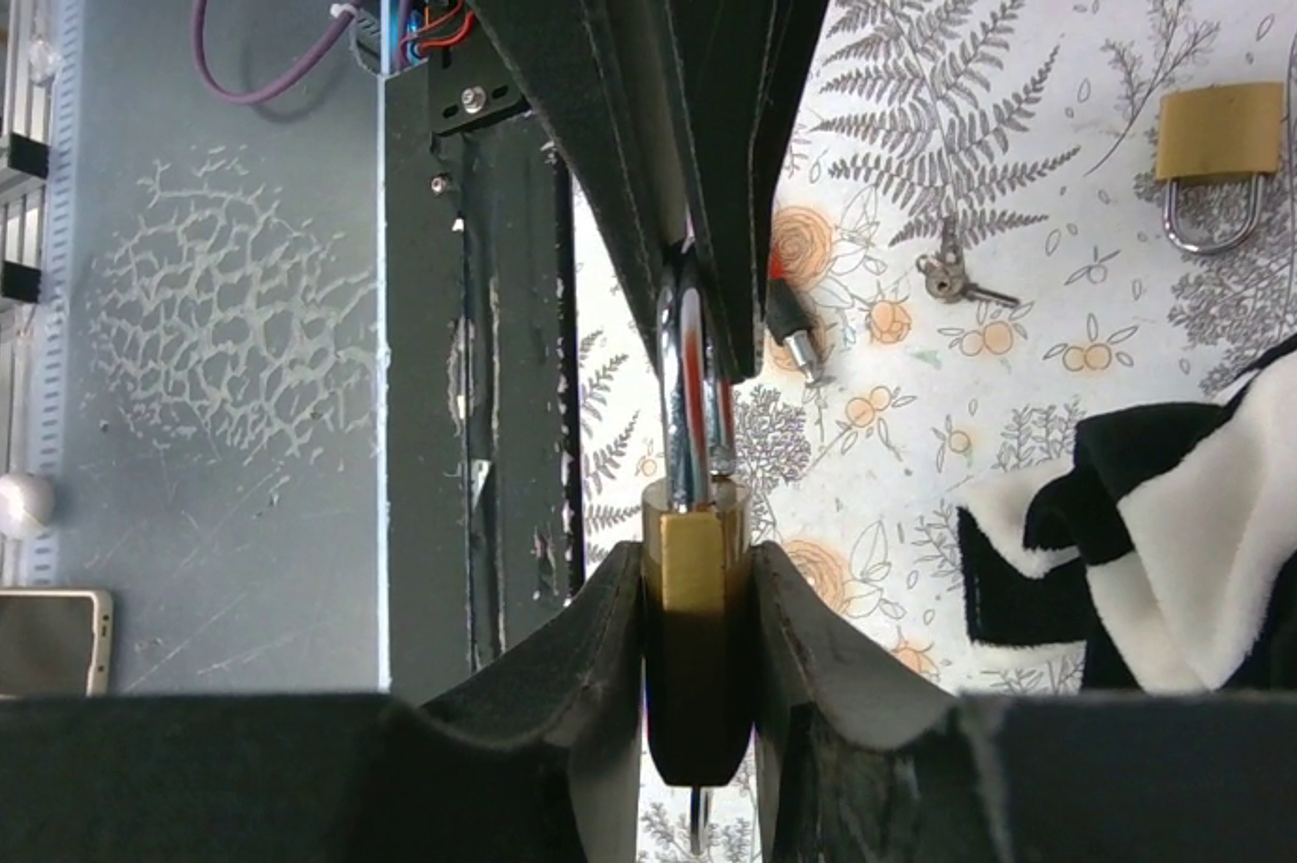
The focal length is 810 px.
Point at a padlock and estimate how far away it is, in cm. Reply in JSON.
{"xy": [1220, 126], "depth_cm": 27.7}
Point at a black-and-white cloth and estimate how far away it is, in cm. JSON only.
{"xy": [1247, 545], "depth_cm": 20.6}
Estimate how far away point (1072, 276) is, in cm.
30.5
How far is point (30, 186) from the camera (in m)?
0.653
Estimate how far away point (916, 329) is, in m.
0.330
